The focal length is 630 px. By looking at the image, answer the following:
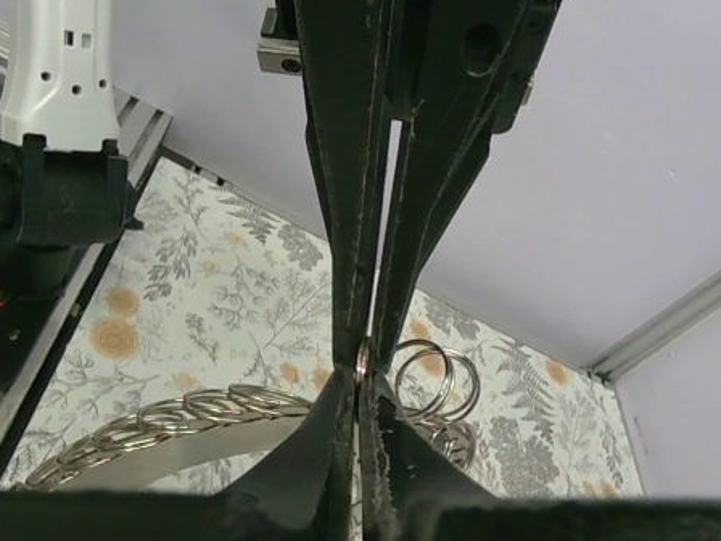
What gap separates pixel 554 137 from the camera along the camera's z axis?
0.73m

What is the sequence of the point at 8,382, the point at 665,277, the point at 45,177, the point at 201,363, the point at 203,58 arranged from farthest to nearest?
the point at 665,277
the point at 203,58
the point at 201,363
the point at 8,382
the point at 45,177

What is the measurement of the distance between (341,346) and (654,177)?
28.11 inches

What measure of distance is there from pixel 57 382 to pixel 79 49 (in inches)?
9.26

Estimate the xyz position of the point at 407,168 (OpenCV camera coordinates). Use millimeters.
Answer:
(10, -22, 138)

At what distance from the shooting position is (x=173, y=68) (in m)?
0.71

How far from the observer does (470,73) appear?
5.07 inches

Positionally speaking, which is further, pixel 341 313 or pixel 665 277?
pixel 665 277

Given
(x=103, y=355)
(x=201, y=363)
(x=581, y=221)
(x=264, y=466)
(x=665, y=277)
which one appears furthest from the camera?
(x=665, y=277)

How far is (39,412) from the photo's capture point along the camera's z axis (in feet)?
1.44

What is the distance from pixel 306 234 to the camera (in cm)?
74.8

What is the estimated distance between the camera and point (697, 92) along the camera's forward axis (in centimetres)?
68.6

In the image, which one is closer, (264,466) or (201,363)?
(264,466)

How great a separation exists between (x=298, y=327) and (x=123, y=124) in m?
0.29

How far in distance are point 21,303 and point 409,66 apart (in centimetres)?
44.1

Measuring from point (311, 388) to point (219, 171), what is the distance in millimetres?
329

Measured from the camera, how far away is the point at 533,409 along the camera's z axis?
0.78 meters

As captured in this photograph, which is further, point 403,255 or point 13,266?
point 13,266

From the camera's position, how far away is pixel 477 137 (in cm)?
18.3

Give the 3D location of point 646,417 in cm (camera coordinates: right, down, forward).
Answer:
(40.6, 21.0, 88.0)

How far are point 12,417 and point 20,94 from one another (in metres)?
0.22

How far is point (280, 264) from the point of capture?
0.69 metres

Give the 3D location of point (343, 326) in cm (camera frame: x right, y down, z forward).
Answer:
(-0.4, 1.3, 15.1)
